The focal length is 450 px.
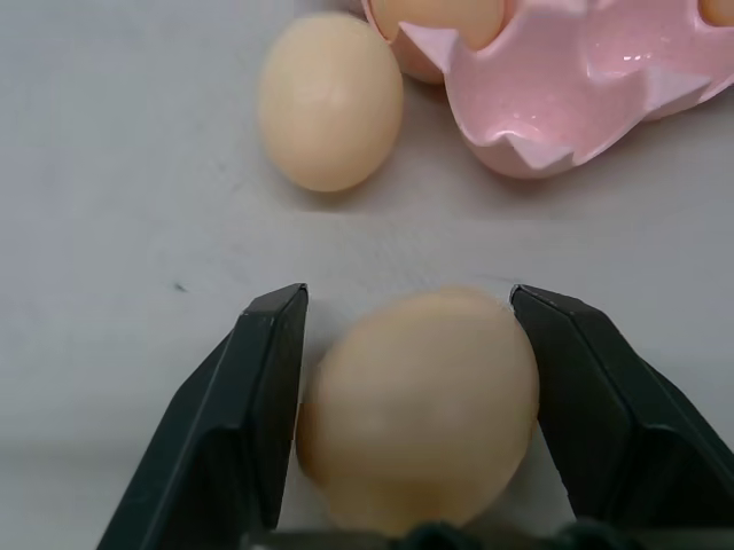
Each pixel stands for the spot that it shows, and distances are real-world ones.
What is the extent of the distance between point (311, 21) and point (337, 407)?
8.6cm

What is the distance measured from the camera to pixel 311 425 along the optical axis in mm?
80

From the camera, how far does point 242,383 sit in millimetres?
64

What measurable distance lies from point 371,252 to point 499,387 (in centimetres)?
5.2

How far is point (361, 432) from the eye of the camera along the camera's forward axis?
7.3cm

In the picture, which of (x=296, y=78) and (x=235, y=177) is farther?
(x=235, y=177)

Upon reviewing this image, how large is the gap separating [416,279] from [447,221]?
19 mm

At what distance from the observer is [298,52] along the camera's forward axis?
0.326ft

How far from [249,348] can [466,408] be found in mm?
36

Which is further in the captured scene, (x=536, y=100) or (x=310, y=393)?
(x=536, y=100)

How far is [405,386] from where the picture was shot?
7.3 centimetres

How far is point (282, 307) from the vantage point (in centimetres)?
8.0

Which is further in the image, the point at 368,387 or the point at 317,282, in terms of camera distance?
the point at 317,282

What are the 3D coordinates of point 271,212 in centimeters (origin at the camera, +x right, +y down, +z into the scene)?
(-2.6, -1.8, 12.1)

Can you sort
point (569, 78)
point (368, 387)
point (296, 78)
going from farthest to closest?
1. point (569, 78)
2. point (296, 78)
3. point (368, 387)

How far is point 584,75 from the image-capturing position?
0.399 feet

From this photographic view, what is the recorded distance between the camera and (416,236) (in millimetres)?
116

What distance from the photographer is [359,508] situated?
74 millimetres

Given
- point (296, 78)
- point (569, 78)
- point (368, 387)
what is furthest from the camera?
point (569, 78)

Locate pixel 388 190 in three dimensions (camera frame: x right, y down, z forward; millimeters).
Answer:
(6, -24, 123)

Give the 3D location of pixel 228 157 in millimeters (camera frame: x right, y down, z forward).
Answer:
(-39, -34, 127)
